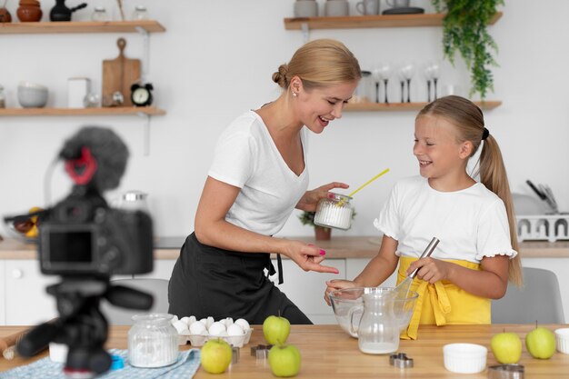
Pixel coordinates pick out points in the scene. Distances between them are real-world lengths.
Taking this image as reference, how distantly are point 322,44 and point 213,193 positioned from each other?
493mm

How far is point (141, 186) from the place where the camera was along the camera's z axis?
3.61 metres

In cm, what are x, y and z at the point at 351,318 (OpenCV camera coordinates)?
(15, 29, 155)

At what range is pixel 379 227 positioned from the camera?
2.14 metres

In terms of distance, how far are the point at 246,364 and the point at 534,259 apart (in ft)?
6.51

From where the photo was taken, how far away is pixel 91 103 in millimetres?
3461

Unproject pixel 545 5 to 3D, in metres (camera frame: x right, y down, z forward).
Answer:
(1.33, -0.93, 3.45)

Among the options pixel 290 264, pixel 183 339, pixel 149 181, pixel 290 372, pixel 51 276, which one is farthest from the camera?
pixel 149 181

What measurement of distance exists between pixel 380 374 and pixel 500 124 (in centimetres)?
245

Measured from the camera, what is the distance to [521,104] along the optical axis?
11.4 feet

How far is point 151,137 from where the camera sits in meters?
3.61

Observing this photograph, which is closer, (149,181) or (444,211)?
(444,211)

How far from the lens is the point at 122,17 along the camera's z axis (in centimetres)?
348

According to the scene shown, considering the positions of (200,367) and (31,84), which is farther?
(31,84)

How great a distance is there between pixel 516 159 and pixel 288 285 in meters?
1.37

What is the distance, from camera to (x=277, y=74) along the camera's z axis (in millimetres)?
2018

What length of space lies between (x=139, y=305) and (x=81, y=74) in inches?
129

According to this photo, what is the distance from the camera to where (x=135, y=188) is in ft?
11.8

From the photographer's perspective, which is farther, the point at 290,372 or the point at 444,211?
the point at 444,211

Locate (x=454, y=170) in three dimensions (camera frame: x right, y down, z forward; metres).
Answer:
(0.51, -0.06, 2.04)

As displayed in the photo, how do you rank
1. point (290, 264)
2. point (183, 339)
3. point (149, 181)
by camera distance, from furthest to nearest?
point (149, 181), point (290, 264), point (183, 339)

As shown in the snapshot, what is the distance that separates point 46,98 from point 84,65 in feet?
0.89

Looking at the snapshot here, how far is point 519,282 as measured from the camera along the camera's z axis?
2.00 m
